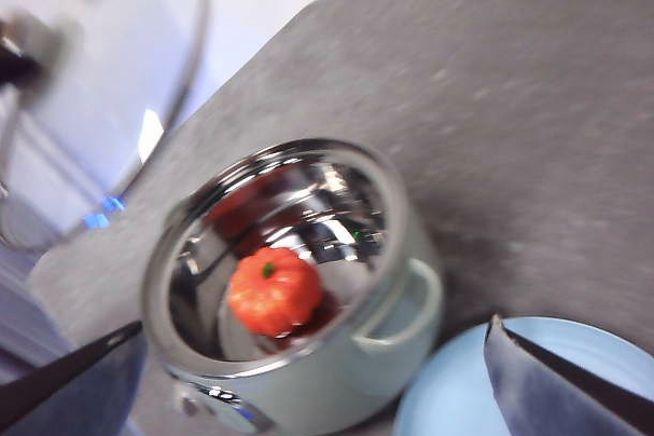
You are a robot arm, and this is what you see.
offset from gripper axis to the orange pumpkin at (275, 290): Left: 0.034 m, then down: 0.109 m
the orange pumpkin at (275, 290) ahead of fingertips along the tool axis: 0.238 m
